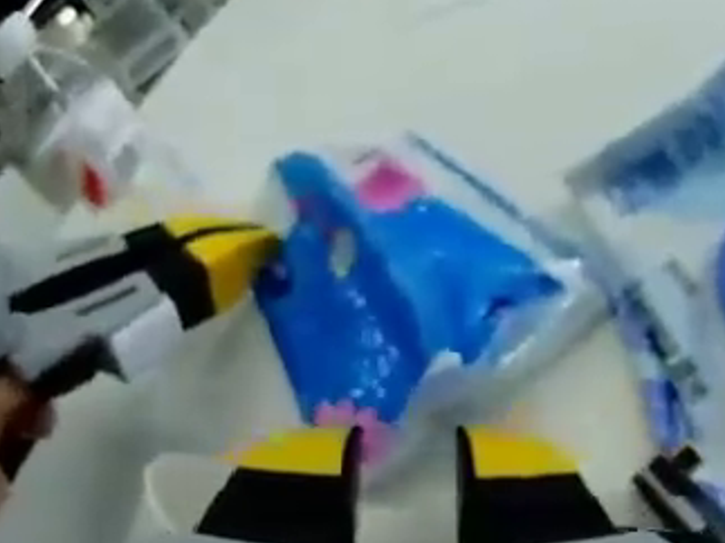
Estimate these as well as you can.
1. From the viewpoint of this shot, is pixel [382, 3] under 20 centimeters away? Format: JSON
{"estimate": false}
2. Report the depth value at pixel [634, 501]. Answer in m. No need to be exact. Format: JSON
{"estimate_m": 0.10}
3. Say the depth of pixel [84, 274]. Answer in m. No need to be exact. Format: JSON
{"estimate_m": 0.18}
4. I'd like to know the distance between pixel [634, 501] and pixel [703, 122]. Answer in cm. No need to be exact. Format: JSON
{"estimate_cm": 12}
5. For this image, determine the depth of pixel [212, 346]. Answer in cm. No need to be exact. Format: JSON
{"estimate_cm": 22}
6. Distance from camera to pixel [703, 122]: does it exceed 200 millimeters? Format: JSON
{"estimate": false}
